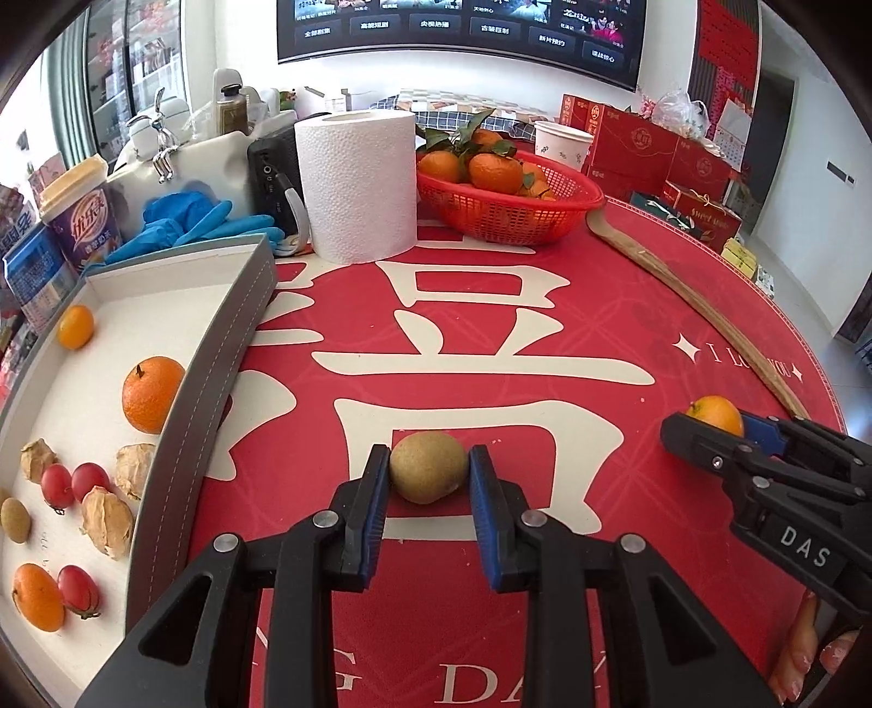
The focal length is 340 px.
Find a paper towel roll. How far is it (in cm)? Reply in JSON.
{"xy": [358, 156], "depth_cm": 15.4}
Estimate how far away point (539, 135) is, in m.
0.295
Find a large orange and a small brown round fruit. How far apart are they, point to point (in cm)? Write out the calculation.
Large orange: at (152, 384), depth ≈ 10.7 cm
Small brown round fruit: at (428, 463), depth ≈ 10.5 cm
Offset across the image ≈ 12.0 cm
Depth offset = 10.7 - 10.5 = 0.2 cm
Total distance = sqrt(offset across the image^2 + depth offset^2) = sqrt(12.0^2 + 0.2^2) = 12.0 cm
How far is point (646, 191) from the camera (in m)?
1.075
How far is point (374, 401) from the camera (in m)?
0.148
